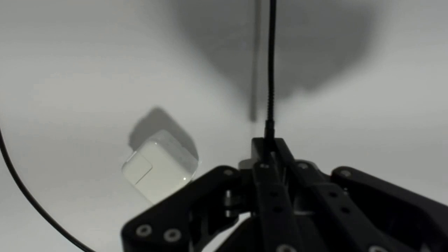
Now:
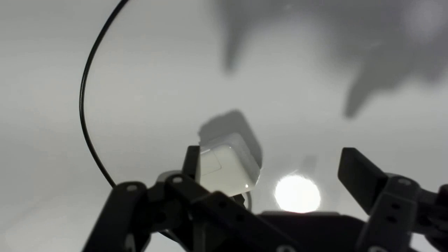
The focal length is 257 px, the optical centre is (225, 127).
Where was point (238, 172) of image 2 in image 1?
[170, 165]
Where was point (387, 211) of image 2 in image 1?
on the gripper
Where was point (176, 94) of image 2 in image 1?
[94, 110]
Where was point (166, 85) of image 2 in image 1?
[82, 104]
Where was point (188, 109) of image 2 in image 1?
[111, 122]
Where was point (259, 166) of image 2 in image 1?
[195, 158]
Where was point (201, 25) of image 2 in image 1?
[96, 33]
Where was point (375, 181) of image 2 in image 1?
on the gripper
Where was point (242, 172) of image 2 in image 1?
[174, 165]
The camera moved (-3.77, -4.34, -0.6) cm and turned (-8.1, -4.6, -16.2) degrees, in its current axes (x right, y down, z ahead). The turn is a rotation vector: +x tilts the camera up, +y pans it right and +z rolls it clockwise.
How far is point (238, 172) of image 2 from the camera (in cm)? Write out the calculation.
In image 1: (170, 165)
Lens distortion: small
Without the rotation = (170, 165) rotated by (8.1, 4.6, 16.2) degrees = (188, 115)
Disparity in y = 115 − 172 = -57 px
Pixels from centre = 115 − 127 = -12 px
Depth = (focal length × move down − pixels from centre × move ahead) / disparity = (257 × (-4.34) − (-12) × (-0.6)) / (-57) = (-1115.38 − 7.2) / (-57) = -1122.58 / (-57) = 19.7 cm
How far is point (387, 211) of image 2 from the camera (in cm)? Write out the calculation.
In image 1: it moves with the camera, so can't triangulate
Depth by eye ≈ 8.9 cm
